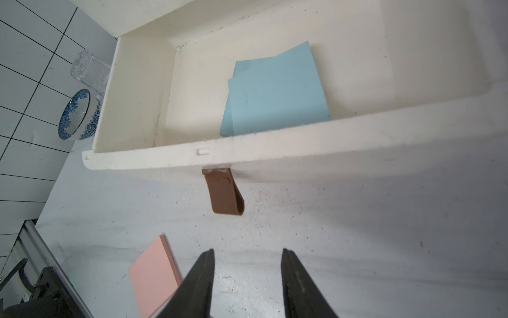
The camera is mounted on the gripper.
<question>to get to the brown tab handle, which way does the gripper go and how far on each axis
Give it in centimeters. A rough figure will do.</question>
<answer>Getting the fingertips onto the brown tab handle requires moving 1 centimetre left, 1 centimetre up and 3 centimetres forward.</answer>
